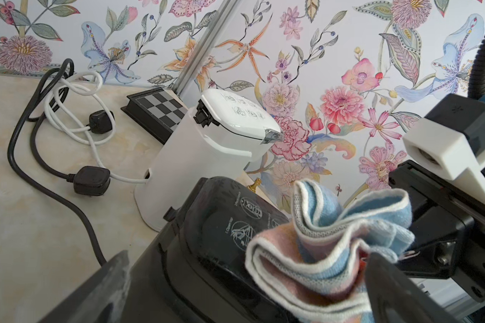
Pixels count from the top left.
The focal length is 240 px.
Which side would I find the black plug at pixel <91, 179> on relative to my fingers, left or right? Left.
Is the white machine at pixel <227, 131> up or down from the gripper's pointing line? Go down.
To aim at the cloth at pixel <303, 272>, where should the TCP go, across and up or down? 30 millimetres right and 35 millimetres down, roughly.
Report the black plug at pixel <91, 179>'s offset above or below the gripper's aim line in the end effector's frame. Move 136 millimetres down.
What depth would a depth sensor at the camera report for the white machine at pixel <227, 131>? It's about 353 millimetres away.
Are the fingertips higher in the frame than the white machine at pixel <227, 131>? Nope.
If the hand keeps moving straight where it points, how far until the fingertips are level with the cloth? About 22 millimetres, forward only.
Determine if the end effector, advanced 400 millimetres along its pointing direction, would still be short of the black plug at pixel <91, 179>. nope
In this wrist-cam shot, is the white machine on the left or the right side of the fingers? I'd say left.
